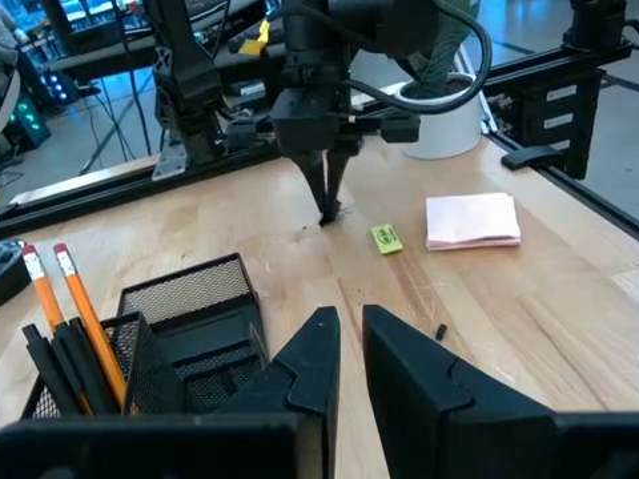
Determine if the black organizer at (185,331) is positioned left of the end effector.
yes
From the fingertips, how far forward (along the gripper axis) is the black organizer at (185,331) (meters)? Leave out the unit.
0.227
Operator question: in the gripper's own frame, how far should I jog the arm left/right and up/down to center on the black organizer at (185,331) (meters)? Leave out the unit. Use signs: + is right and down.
(-0.115, 0.142)
